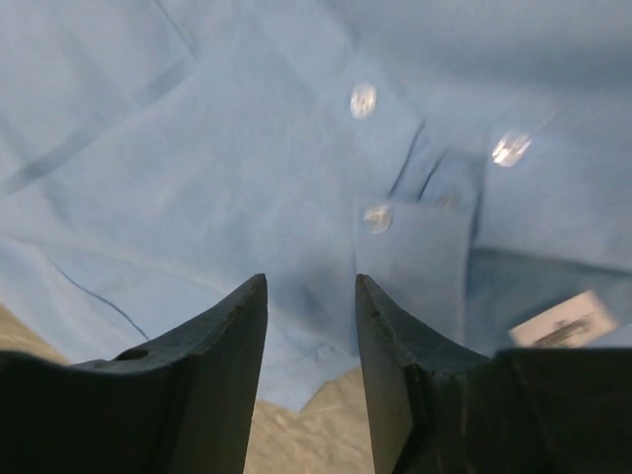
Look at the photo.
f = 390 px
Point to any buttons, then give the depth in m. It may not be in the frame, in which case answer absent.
x=364, y=99, 0.19 meters
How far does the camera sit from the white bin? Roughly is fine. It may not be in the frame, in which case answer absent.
absent
